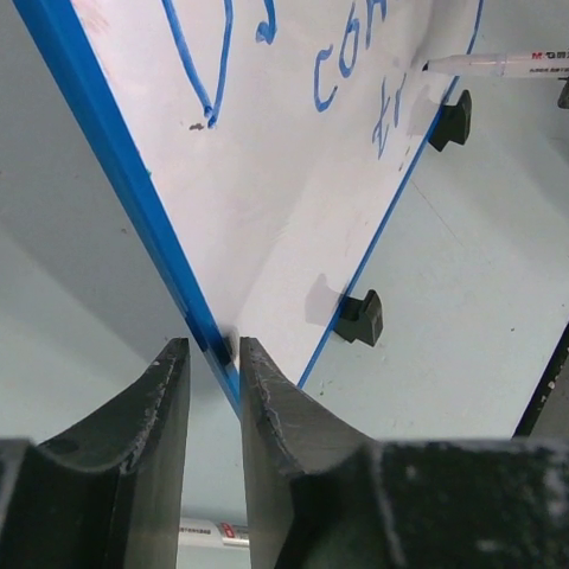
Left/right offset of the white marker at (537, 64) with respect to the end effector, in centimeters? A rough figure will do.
13 cm to the right
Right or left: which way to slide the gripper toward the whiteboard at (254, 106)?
right
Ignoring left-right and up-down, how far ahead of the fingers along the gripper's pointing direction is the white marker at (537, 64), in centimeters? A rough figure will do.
about 12 cm
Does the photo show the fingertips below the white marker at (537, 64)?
yes
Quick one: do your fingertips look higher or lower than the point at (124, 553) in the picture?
higher
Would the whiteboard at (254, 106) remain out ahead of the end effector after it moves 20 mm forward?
yes
